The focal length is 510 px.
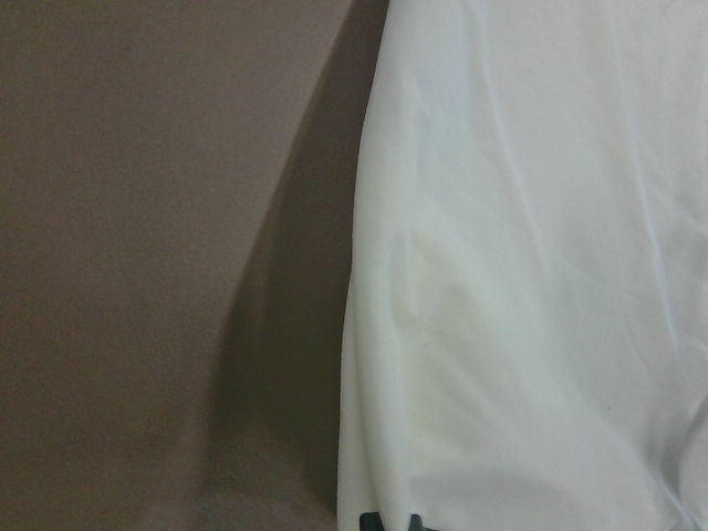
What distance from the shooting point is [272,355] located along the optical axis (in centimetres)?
17.7

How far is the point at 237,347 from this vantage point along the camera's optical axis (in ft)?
0.56

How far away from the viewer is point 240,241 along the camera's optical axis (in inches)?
6.91

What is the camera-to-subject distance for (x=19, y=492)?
135mm

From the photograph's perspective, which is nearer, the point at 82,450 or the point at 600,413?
the point at 82,450

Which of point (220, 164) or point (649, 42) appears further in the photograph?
point (649, 42)

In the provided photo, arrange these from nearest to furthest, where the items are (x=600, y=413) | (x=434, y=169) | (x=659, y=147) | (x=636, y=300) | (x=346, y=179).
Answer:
(x=346, y=179) < (x=434, y=169) < (x=600, y=413) < (x=636, y=300) < (x=659, y=147)

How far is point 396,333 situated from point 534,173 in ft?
0.40

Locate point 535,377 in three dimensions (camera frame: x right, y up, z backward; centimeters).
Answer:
(8.5, -5.1, -24.1)

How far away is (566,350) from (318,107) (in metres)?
0.17

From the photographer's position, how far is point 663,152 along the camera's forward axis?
1.085 ft

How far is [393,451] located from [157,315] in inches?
3.38

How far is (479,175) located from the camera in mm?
237

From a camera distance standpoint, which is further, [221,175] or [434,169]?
[434,169]

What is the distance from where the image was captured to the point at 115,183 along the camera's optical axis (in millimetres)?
156

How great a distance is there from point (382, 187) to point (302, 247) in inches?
1.58

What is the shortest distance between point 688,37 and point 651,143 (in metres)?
0.12

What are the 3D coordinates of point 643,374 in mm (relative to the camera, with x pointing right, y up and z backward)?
(164, -60, -291)

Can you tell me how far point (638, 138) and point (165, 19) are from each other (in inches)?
11.01

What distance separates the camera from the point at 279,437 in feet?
0.57

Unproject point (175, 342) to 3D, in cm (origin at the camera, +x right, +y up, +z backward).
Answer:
(-5.6, -2.3, -16.1)

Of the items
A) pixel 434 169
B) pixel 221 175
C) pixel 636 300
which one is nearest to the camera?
pixel 221 175

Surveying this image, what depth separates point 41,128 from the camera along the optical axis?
0.15m
